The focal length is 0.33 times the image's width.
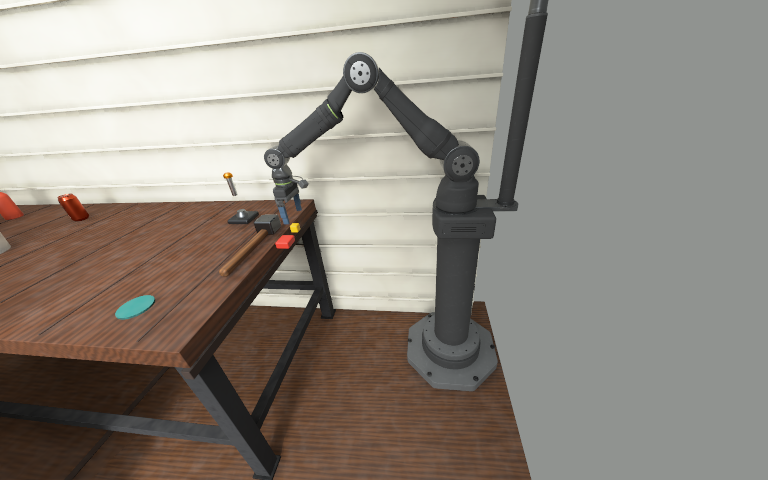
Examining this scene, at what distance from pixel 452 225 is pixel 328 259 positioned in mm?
861

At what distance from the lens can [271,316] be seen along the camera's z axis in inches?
70.34

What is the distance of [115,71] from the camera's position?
3.930 ft

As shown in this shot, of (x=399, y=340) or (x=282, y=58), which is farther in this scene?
(x=399, y=340)

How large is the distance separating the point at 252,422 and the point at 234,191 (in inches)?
34.83

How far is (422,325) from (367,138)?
1.055 metres

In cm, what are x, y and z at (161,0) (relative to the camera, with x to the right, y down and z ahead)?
(-85.1, -91.6, 104.1)

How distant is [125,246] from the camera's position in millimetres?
1103

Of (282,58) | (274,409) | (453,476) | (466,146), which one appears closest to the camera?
(466,146)

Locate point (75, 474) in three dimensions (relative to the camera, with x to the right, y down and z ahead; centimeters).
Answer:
(-124.8, 94.9, 110.2)

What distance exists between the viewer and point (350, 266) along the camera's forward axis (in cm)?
160.0

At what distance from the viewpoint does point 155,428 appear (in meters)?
0.989

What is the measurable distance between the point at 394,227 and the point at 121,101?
55.40 inches

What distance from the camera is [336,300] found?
176.1 centimetres

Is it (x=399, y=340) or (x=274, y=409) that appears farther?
(x=399, y=340)

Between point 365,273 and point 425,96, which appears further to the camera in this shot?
point 365,273

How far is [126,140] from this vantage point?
1.363 metres

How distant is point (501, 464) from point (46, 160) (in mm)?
2661

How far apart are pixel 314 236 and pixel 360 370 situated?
0.740 m

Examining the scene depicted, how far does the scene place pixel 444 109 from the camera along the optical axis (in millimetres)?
1112

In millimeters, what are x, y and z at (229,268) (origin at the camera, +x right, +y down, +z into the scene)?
(-495, 91, 873)

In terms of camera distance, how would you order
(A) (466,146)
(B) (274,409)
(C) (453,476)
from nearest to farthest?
(A) (466,146)
(C) (453,476)
(B) (274,409)

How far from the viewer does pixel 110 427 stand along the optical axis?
3.332ft
